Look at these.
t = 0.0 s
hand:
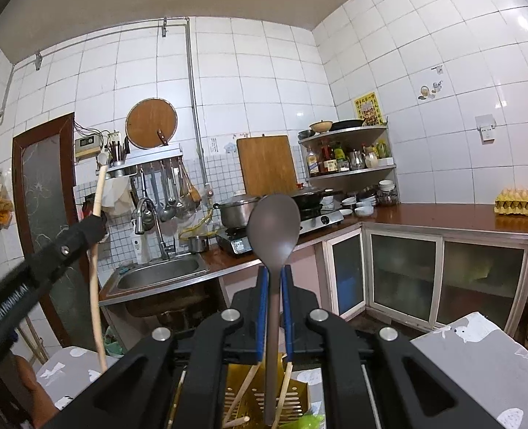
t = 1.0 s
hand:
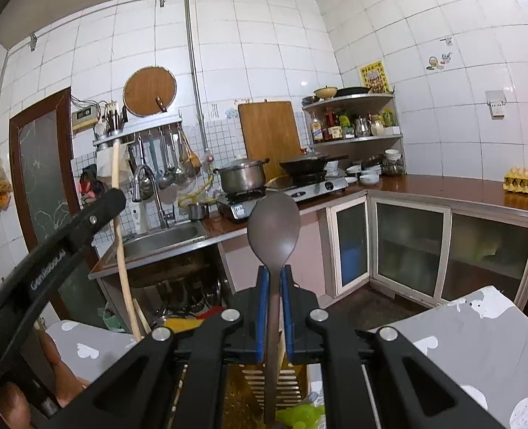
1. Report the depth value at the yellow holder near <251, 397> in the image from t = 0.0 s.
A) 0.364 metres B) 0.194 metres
B
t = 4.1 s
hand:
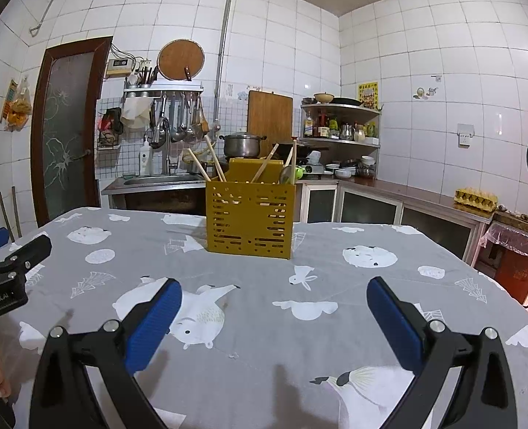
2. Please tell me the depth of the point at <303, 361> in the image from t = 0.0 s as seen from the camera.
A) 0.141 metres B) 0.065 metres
B
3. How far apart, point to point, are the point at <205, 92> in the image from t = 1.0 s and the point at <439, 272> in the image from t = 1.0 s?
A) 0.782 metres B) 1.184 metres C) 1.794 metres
C
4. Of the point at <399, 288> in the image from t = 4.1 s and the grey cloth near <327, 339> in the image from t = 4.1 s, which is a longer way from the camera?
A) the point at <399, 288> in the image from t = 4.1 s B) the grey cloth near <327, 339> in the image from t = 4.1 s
A
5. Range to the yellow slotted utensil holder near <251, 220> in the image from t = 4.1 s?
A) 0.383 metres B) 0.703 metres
A
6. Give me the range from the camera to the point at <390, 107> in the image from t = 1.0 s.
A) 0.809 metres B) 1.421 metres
B
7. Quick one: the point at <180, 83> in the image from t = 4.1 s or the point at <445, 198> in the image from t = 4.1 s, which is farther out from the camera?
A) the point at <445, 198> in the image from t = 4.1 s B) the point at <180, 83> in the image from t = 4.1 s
B
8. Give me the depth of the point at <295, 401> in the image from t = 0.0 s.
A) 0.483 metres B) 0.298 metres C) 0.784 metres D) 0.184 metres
D
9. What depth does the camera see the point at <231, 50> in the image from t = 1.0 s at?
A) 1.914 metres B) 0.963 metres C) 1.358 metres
C
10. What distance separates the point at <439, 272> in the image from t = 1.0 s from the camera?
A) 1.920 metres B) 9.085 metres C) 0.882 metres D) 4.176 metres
C
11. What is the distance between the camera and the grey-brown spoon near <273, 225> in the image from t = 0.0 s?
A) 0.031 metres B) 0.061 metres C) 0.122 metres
C
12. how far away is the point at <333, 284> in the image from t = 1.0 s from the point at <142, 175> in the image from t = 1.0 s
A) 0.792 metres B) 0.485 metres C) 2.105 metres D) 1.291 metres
D
